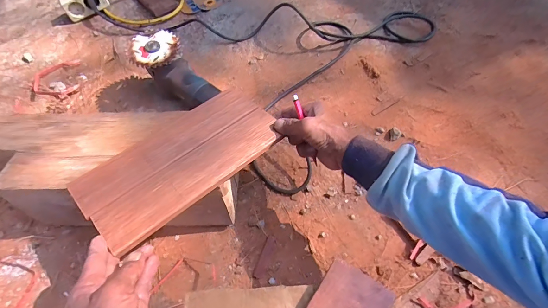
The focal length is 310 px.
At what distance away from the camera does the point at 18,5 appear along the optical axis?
0.921 m

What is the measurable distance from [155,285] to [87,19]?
29.76 inches

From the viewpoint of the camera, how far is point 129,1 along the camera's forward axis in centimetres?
87.1

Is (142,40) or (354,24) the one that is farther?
(354,24)

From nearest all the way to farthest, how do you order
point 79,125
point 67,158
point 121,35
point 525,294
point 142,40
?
point 525,294 < point 67,158 < point 79,125 < point 142,40 < point 121,35

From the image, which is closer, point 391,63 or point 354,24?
point 391,63

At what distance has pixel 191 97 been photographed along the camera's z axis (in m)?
0.597

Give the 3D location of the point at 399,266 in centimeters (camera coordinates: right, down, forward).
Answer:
(19.3, 17.3, 47.1)

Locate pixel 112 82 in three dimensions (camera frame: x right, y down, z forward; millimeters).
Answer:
(-377, -167, 719)

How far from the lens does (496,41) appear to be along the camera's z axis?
0.741 meters

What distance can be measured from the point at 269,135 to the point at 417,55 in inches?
18.41

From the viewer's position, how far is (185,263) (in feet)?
1.552

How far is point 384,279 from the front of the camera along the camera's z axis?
0.459 m

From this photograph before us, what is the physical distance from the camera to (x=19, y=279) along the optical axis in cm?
46.9

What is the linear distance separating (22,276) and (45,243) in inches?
2.10

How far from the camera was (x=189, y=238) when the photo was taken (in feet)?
1.617

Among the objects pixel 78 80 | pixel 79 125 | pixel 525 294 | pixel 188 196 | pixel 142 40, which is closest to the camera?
pixel 525 294

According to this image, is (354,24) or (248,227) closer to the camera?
(248,227)

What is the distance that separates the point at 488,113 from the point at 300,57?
1.316 feet

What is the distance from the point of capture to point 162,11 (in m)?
0.806

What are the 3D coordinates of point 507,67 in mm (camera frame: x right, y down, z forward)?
(533, -196, 701)

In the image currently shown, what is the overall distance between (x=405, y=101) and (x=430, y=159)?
132 mm

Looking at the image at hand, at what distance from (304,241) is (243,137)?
0.646 ft
